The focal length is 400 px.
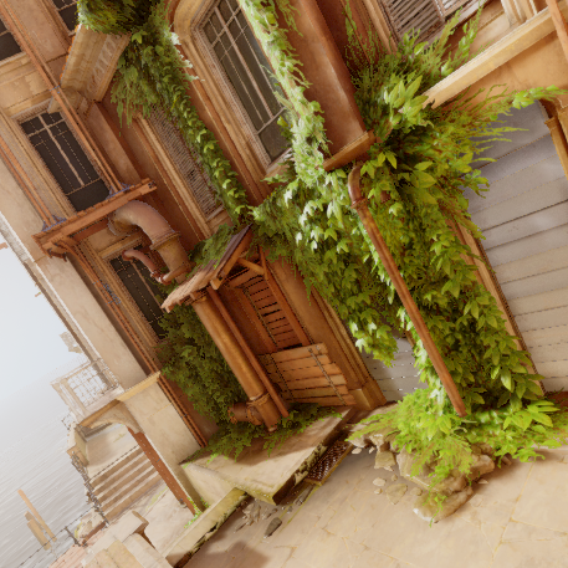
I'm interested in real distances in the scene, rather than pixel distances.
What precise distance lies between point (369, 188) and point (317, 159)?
2.91ft

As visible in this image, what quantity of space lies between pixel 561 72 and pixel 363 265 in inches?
129

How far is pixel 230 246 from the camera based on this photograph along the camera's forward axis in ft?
25.4

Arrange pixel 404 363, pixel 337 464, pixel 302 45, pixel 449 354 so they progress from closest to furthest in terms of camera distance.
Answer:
pixel 302 45, pixel 449 354, pixel 337 464, pixel 404 363

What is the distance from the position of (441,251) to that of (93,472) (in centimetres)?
1796

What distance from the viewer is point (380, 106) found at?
548 centimetres

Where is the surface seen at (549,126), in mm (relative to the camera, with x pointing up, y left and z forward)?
(1741, -2987, 4738)

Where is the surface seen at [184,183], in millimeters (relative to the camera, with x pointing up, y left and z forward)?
(2205, 2247, 9216)

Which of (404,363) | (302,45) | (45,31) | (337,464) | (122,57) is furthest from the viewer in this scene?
(45,31)

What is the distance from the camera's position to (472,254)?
5650 mm

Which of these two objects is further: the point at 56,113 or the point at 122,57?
the point at 56,113

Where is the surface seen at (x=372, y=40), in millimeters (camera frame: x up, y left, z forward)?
(3096, -1129, 5525)

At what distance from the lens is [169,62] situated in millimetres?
7632

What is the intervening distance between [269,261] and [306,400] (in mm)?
3572

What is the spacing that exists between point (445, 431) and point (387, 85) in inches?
194

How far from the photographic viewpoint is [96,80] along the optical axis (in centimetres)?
889

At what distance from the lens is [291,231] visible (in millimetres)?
7126

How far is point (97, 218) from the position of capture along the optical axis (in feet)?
29.0

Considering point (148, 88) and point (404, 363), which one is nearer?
point (404, 363)

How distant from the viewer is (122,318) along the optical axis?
10.0 meters

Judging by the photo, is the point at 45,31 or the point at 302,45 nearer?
the point at 302,45

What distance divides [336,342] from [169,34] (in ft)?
20.6

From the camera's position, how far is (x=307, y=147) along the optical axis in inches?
243
